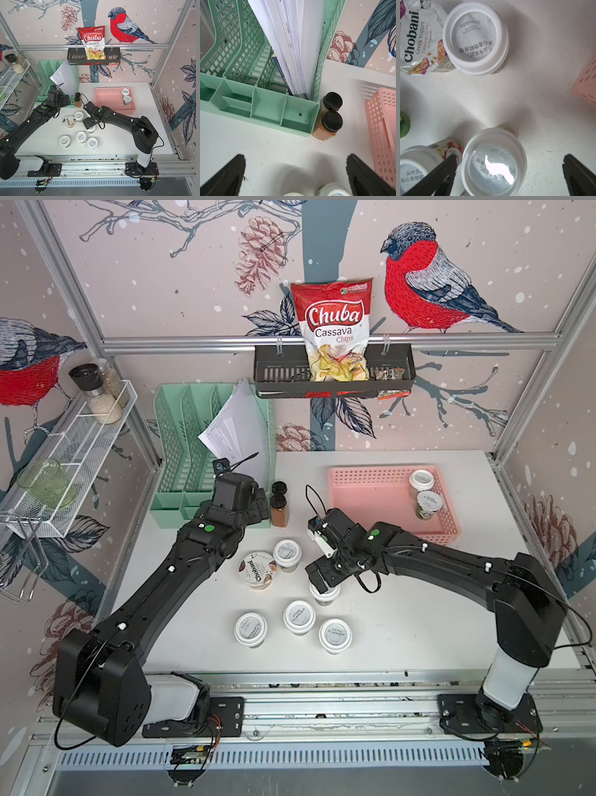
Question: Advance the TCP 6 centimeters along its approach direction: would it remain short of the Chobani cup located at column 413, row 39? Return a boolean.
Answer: true

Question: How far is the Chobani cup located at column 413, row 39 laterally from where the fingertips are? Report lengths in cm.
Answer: left 12.7 centimeters

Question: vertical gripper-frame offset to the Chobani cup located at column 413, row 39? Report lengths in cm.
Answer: up 8.7 centimeters

